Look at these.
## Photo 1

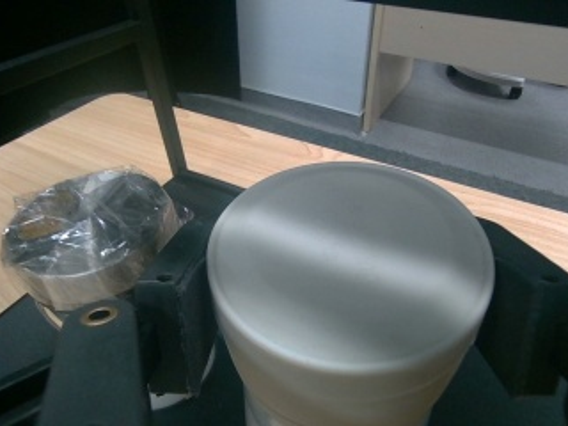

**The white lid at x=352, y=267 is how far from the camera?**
7.5 centimetres

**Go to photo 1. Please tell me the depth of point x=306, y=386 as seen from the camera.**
6.6 centimetres

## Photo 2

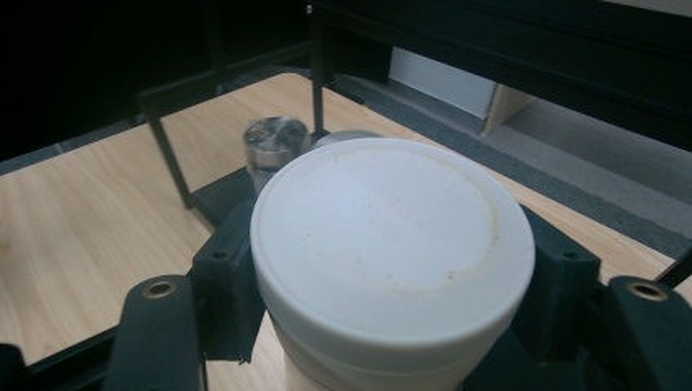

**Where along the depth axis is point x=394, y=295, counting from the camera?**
6.3 centimetres

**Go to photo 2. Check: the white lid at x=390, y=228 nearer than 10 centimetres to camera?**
Yes

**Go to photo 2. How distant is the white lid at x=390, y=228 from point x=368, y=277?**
1.4 centimetres

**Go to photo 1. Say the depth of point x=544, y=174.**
142.3 centimetres

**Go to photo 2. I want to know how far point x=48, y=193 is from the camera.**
46.4 centimetres

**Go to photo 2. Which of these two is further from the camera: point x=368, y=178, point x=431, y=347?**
Point x=368, y=178

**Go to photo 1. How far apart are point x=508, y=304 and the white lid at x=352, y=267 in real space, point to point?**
3.3 centimetres

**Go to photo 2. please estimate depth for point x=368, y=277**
6.6 centimetres

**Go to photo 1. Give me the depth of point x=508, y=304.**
7.6 centimetres

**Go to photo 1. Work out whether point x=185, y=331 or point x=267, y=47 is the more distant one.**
Point x=267, y=47

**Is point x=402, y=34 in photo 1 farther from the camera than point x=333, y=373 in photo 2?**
Yes

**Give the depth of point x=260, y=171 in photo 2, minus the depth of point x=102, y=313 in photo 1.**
25.5 centimetres

